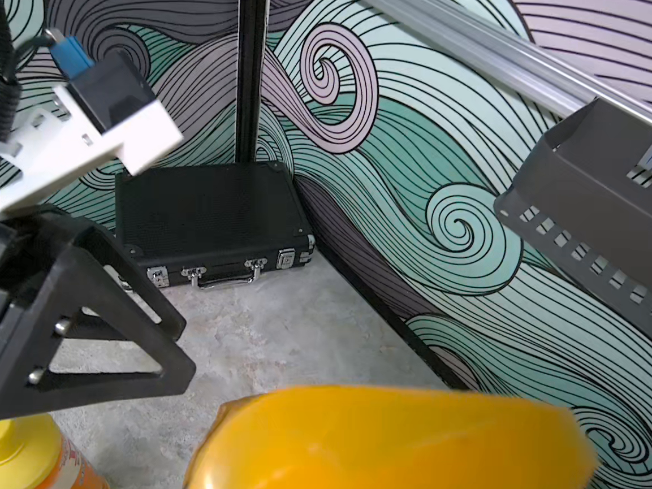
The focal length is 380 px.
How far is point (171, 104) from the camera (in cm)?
62.8
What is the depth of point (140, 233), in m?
0.566
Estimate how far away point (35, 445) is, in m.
0.257
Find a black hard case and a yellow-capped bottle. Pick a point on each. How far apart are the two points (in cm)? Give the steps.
Black hard case: pixel (216, 218), depth ≈ 61.2 cm
Yellow-capped bottle: pixel (27, 468), depth ≈ 25.2 cm
Gap across the image ≈ 19.7 cm
Depth gap = 61.2 − 25.2 = 36.0 cm
Total distance = √(gap across the image² + depth gap²) = √(19.7² + 36.0²) = 41.0 cm
